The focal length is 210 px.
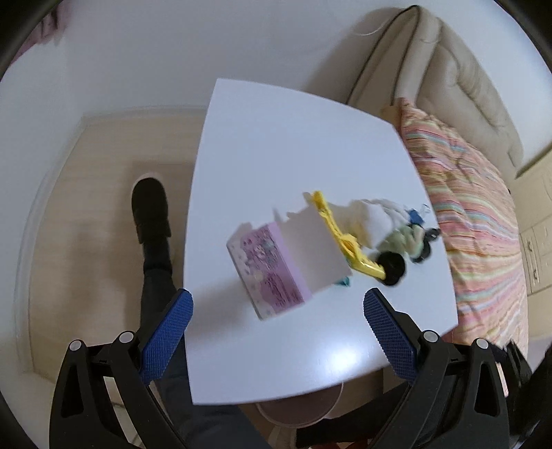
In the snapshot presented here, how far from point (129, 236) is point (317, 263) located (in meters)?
0.67

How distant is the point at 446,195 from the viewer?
16.87 inches

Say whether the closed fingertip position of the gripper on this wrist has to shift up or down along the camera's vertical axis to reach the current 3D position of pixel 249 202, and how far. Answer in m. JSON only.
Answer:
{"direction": "up", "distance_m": 0.063}

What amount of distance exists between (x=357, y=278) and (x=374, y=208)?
0.07 metres

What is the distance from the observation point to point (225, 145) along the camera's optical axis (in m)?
0.20

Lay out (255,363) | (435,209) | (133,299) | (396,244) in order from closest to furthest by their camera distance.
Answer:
(255,363)
(396,244)
(435,209)
(133,299)

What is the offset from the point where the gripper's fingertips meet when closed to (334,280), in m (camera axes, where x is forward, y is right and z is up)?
(0.029, 0.044, -0.002)

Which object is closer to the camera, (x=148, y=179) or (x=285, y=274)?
(x=285, y=274)

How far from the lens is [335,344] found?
158 mm

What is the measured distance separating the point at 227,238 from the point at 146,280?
1.290ft

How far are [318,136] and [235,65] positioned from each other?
688 mm

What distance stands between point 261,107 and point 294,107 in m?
0.05

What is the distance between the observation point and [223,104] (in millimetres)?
229

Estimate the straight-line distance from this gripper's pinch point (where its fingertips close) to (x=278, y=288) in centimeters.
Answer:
1.8

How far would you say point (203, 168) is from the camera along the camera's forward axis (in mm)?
184

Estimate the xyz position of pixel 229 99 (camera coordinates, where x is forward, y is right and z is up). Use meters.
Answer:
(0.236, -0.065, 0.178)

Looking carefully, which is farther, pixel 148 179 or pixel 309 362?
pixel 148 179

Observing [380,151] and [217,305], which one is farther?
[380,151]

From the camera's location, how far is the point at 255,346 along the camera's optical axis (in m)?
0.14

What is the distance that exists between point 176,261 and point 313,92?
2.850ft

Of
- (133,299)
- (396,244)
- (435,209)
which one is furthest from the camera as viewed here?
(133,299)

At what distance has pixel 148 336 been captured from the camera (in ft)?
0.22

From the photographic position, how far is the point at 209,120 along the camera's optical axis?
0.21 meters

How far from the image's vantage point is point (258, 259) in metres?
0.15

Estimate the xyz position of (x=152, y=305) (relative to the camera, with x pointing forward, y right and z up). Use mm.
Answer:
(384, -274, -155)

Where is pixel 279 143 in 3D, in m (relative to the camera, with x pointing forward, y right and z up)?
(0.226, 0.002, 0.103)

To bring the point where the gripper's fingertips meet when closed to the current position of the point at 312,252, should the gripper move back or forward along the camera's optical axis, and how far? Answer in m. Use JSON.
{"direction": "forward", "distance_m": 0.038}
